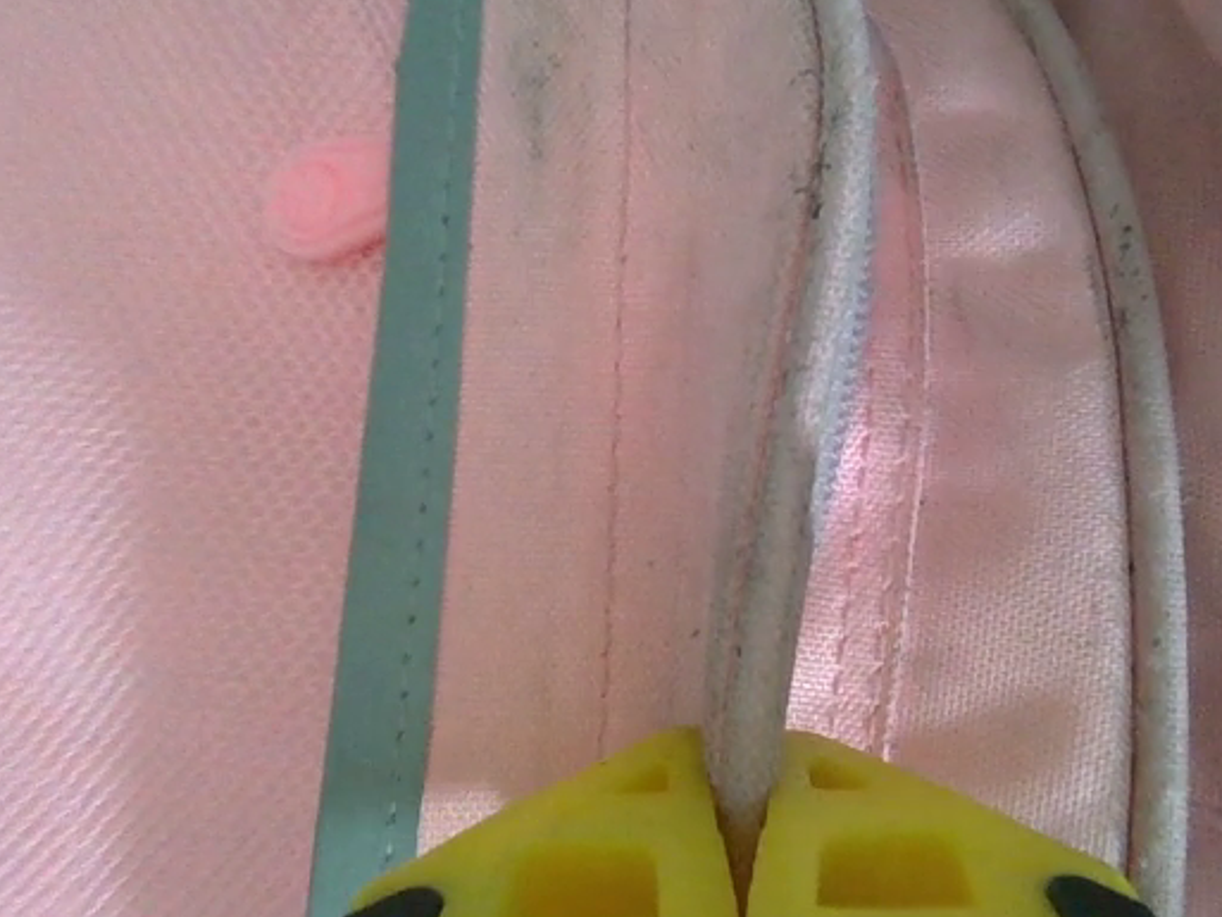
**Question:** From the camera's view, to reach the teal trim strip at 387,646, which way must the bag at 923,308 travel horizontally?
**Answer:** left

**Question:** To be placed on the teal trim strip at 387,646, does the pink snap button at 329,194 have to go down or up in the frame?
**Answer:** down

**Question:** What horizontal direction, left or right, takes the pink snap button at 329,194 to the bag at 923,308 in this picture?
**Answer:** right

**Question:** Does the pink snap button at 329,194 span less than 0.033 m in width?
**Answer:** Yep.

